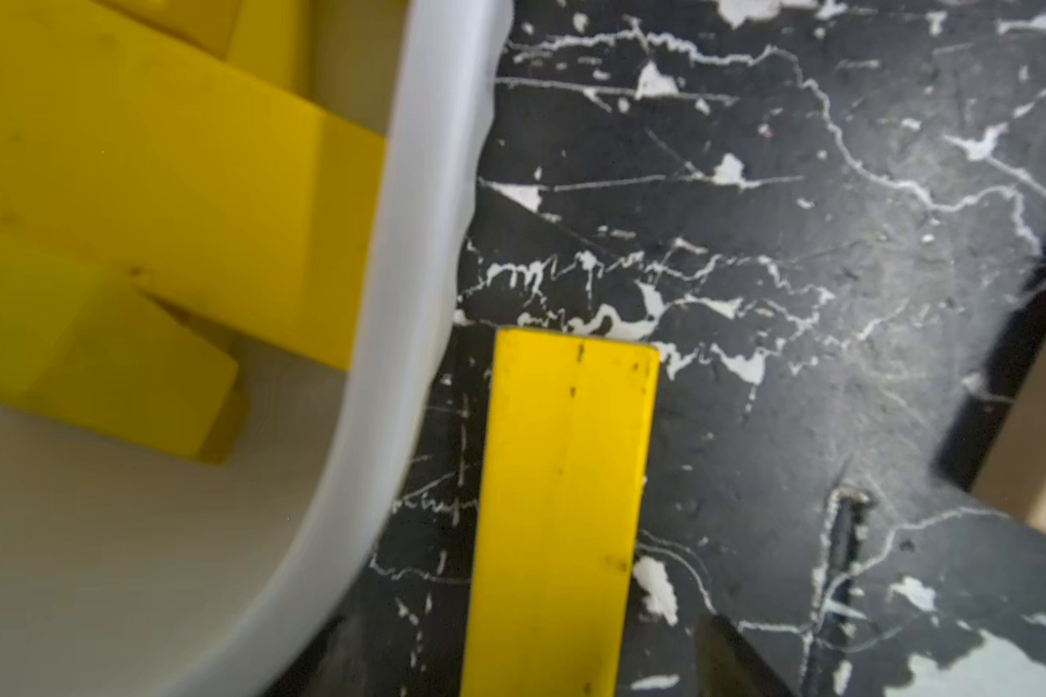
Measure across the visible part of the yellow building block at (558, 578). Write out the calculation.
True span ≈ 2.9 cm
Opposite edges: (473, 567), (629, 588)
Span in the image = √((629 − 473)² + (588 − 567)²) = 157 px
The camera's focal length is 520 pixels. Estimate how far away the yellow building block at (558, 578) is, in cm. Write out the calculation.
Depth = focal length × true span ÷ span in the image = 520 × 2.9 ÷ 157 = 9.6 cm
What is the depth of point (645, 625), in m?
0.113
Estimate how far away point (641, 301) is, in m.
0.106
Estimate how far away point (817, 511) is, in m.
0.108
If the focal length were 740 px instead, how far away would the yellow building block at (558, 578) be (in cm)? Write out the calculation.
Depth = focal length × true span ÷ span in the image = 740 × 2.9 ÷ 157 = 13.7 cm
